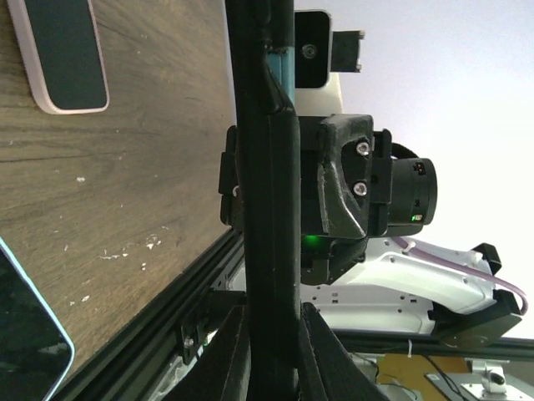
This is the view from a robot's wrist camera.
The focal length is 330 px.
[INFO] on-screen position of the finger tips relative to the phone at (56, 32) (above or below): below
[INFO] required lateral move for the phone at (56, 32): left
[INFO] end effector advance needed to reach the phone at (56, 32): 208 mm
